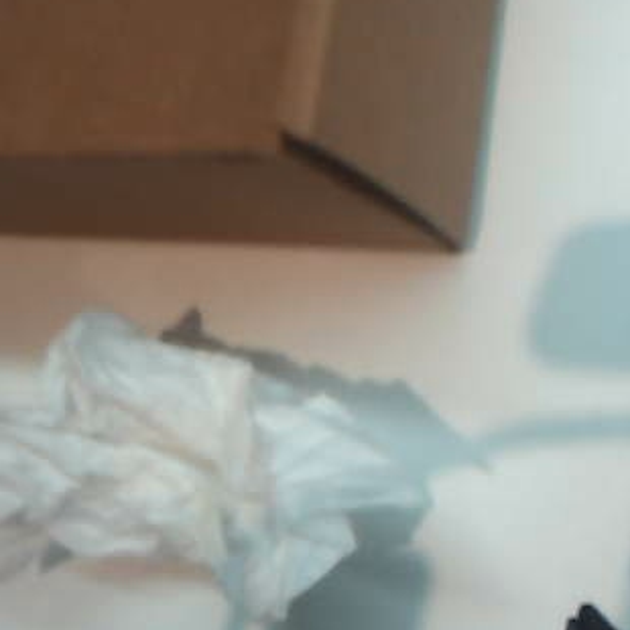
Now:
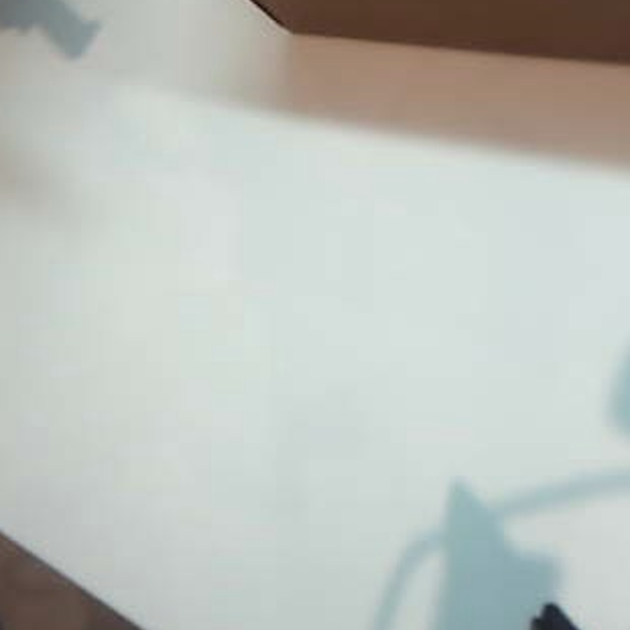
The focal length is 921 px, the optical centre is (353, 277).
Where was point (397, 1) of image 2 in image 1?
out of view
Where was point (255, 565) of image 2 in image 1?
out of view
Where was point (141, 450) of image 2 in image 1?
out of view
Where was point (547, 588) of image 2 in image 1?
out of view
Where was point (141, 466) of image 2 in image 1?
out of view
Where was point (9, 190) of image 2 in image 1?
out of view
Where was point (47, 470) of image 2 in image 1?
out of view
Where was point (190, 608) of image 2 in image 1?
out of view
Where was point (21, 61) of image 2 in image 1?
out of view
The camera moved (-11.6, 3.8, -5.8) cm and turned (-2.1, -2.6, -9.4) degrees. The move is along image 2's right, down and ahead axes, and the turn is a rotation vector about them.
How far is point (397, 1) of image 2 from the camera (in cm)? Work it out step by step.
Same point in image 1: out of view, so can't triangulate
Depth: about 27.3 cm
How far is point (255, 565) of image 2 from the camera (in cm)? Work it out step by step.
Same point in image 1: out of view, so can't triangulate
Depth: about 28.4 cm
